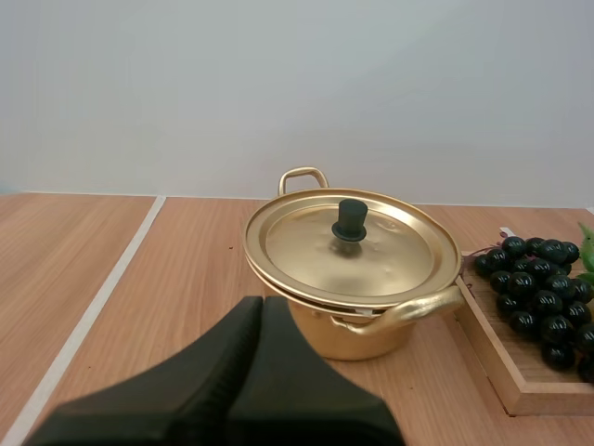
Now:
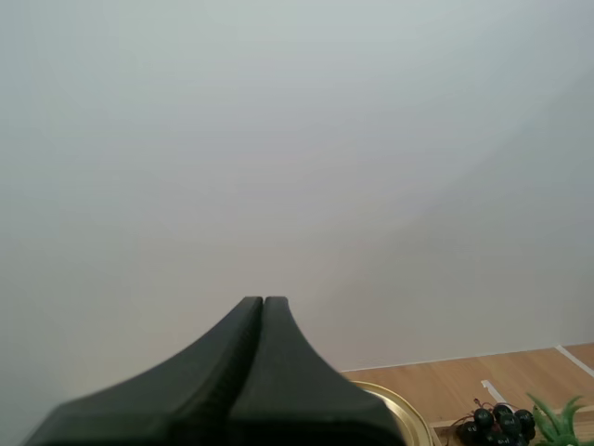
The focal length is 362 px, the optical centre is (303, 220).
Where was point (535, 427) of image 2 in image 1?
[579, 258]
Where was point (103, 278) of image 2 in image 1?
[35, 25]
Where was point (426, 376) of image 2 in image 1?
[437, 216]
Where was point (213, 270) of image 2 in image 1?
[191, 38]
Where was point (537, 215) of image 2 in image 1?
out of view
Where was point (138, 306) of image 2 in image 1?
[89, 77]
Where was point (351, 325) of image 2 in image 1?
[359, 145]
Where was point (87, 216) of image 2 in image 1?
out of view
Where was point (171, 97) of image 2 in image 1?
out of view
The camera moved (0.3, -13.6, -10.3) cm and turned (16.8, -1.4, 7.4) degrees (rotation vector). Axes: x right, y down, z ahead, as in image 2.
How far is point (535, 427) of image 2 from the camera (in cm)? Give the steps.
Match in image 1: (579, 258)
Lens distortion: small
Corrected for the turn = (579, 258) rotated by (-16.8, 1.4, -7.4) degrees = (621, 333)
Disparity in y = 333 - 427 = -94 px
Pixels from centre = 333 - 220 = 113 px
Depth = (focal length · move down - pixels from centre · move ahead) / disparity = (362 · (-13.6) - 113 · (-10.3)) / (-94) = (-4923.2 - (-1163.9)) / (-94) = -3759.3 / (-94) = 40.0 cm
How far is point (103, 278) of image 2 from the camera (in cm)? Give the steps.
Match in image 1: (35, 25)
Lens distortion: small
Corrected for the turn = (35, 25) rotated by (-16.8, 1.4, -7.4) degrees = (57, 179)
Disparity in y = 179 - 278 = -99 px
Pixels from centre = 179 - 220 = -41 px
Depth = (focal length · move down - pixels from centre · move ahead) / disparity = (362 · (-13.6) - (-41) · (-10.3)) / (-99) = (-4923.2 - 422.3) / (-99) = -5345.5 / (-99) = 54.0 cm
